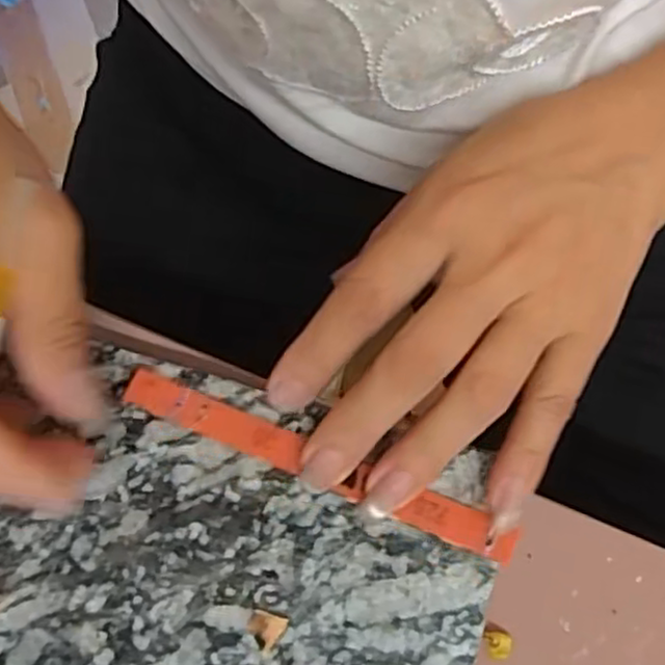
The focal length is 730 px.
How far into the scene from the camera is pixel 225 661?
0.22m

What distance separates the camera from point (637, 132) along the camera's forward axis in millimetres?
221

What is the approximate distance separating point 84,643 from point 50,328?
0.10 m

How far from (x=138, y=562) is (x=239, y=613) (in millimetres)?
36

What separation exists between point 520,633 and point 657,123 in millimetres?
165

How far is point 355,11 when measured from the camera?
215 mm

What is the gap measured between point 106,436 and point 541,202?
0.510 ft

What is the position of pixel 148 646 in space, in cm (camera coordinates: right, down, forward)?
(-5.5, 9.6, 21.9)

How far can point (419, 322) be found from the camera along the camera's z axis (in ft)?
0.67

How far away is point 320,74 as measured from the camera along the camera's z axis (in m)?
0.25

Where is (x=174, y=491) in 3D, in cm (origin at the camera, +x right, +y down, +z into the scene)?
(-5.0, 5.1, 23.3)

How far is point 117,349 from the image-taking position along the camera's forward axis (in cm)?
24.8

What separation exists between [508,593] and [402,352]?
9.0 cm

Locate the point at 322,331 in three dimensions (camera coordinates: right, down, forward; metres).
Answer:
(-0.003, 0.000, 0.221)

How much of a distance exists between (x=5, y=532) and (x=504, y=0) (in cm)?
21.4

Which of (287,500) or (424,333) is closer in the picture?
(424,333)

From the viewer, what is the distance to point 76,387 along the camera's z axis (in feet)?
0.71

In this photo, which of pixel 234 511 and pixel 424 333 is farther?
pixel 234 511

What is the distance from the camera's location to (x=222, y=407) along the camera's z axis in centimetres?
23.6

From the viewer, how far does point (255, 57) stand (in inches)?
10.26
